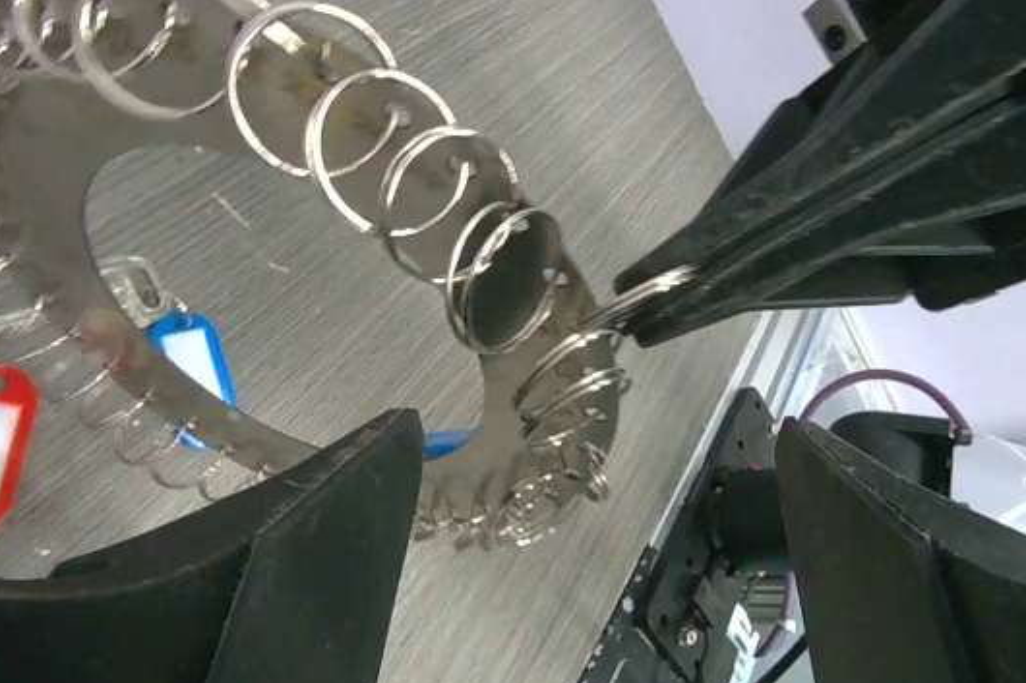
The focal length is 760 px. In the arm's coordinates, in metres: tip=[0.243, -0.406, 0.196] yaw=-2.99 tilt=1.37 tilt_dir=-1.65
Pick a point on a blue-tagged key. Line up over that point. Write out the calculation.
Blue-tagged key: pixel (192, 355)
Where the gripper would land: (213, 515)
Offset right in the image ~ -0.021 m
Offset up in the image ~ 0.051 m
Image right, in the arm's axes = (cos(yaw), sin(yaw)) = (cos(-2.99), sin(-2.99)) = (-0.989, -0.151)
Image up, in the arm's axes = (-sin(yaw), cos(yaw)) = (0.151, -0.989)
Move = offset right * image right + offset up * image up = -0.021 * (-0.989, -0.151) + 0.051 * (0.151, -0.989) = (0.028, -0.047) m
New position = tip + move = (0.243, -0.406) + (0.028, -0.047) = (0.271, -0.453) m
Distance to move = sqrt(0.028**2 + (-0.047)**2) = 0.055 m
Lined up before moving (within 0.02 m)? 0.055 >= 0.02, so no
